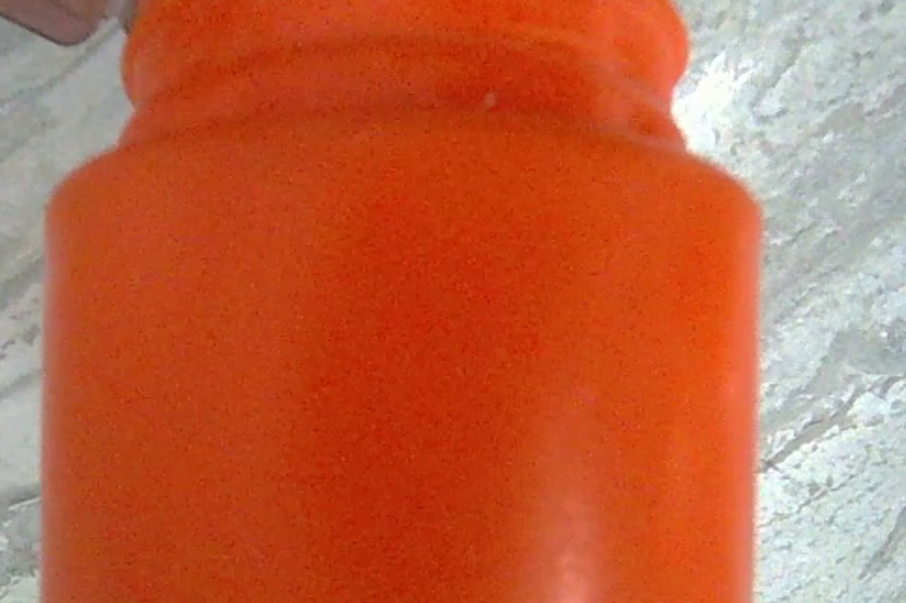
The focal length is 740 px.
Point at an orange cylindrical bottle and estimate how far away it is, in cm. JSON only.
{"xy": [399, 465], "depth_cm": 4.4}
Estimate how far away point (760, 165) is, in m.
0.110
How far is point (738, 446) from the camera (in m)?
0.053
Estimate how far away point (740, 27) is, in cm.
10.2
